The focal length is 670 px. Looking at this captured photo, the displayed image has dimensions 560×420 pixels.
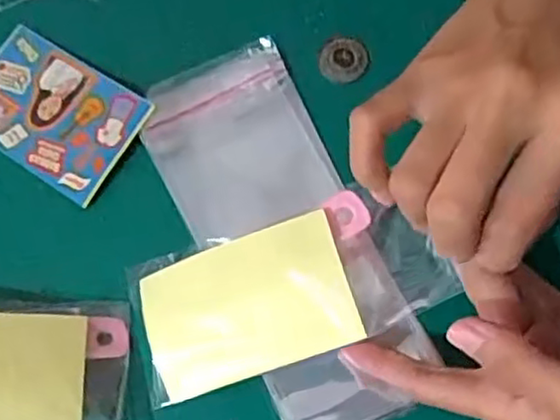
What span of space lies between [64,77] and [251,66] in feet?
0.313

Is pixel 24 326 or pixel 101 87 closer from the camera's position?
pixel 24 326

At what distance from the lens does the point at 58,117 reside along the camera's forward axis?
346 millimetres

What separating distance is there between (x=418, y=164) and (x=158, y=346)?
147mm

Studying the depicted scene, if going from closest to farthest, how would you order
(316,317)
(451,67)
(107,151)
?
(451,67) < (316,317) < (107,151)

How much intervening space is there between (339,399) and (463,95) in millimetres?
147

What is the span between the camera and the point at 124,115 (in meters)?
0.340

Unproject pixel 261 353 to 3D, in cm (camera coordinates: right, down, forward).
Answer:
(-0.8, 6.3, 28.7)

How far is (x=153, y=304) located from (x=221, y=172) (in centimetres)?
7.3

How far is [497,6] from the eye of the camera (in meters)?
0.246

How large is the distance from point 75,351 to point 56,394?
21 millimetres

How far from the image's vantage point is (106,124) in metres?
0.339

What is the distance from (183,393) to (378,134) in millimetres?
142

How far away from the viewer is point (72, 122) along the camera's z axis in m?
0.343

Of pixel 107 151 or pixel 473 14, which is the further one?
pixel 107 151

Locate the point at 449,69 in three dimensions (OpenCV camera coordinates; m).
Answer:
(0.058, -0.047, 0.239)

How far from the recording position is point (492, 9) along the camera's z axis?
9.73 inches

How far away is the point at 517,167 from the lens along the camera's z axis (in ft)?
0.732

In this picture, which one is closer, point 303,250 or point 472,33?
point 472,33

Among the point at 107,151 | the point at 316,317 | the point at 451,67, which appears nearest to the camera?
the point at 451,67

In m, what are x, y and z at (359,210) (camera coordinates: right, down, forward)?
(0.035, 0.001, 0.295)

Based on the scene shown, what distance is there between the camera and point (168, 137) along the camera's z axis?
337 mm

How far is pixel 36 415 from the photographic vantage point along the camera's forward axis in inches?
10.94
